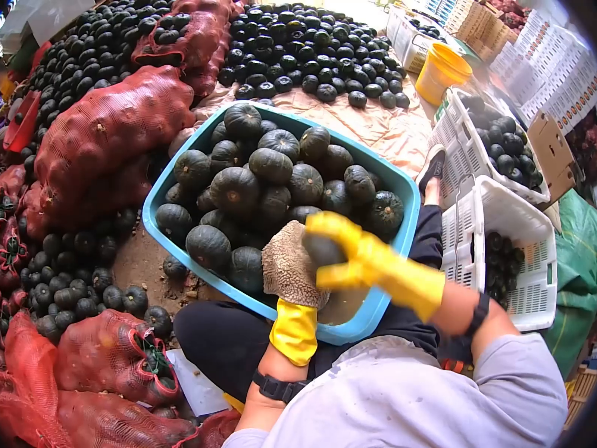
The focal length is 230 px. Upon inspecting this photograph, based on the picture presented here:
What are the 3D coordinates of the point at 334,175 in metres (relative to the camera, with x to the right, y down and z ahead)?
(0.097, -0.130, 0.599)

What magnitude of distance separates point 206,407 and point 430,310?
2.418ft

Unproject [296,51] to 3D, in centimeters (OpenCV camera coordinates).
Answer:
(0.5, -90.0, 95.2)

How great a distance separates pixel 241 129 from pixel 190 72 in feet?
2.321

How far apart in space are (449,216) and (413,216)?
32.4 cm

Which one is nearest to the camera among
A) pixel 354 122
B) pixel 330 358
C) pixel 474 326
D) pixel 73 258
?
pixel 474 326

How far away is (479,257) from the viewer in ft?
1.510

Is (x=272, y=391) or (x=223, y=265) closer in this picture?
(x=272, y=391)

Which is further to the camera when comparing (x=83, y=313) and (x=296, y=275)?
(x=83, y=313)

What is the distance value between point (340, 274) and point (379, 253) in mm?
73

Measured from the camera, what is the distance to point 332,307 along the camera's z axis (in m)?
0.522

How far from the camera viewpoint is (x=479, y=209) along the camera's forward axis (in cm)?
50.1

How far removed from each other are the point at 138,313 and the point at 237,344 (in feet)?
1.761

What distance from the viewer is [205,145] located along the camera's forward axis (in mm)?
541

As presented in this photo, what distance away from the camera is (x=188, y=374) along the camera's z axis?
1.896ft

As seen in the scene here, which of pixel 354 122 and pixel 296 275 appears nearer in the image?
pixel 296 275

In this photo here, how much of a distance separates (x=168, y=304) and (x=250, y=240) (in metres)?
0.440

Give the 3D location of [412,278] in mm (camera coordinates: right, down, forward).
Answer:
(170, 81, 304)

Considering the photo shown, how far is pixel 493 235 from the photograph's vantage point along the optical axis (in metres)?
0.739

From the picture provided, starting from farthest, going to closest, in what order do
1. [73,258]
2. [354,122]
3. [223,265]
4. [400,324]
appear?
[354,122] → [73,258] → [400,324] → [223,265]

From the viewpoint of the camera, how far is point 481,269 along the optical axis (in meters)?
0.447

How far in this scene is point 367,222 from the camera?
0.538 meters

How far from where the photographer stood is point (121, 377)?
14.75 inches
